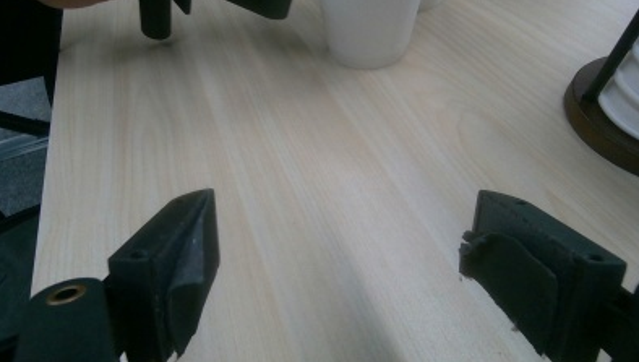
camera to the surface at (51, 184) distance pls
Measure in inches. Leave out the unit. 8.1
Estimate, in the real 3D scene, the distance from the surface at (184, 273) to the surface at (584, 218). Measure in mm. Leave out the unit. 189
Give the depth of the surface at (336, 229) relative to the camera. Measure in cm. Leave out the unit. 17.8
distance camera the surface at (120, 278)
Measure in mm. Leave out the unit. 62
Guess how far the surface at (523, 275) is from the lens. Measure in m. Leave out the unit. 0.077
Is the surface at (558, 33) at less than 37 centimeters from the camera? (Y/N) Y
